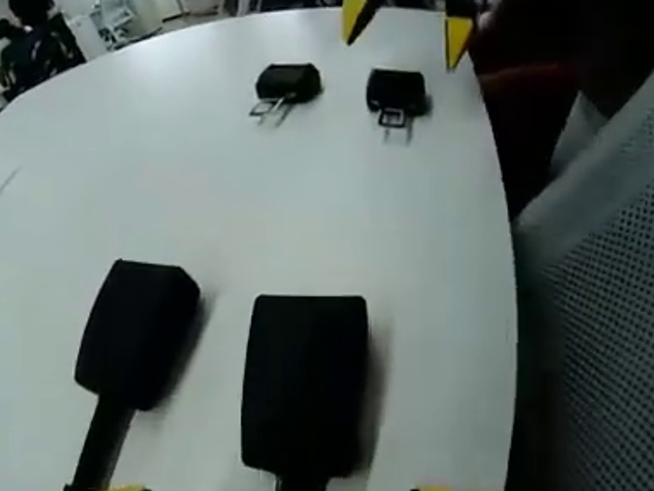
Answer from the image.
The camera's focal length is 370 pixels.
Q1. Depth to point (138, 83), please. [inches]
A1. Its depth is about 16.1 in.

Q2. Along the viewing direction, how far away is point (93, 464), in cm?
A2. Point (93, 464) sits about 13.1 cm away.

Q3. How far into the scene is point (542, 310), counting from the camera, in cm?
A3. That's 17.3 cm.

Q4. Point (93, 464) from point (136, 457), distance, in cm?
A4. 2.6 cm

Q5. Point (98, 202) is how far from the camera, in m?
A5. The depth is 0.261 m.

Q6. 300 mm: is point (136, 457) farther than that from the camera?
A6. nope

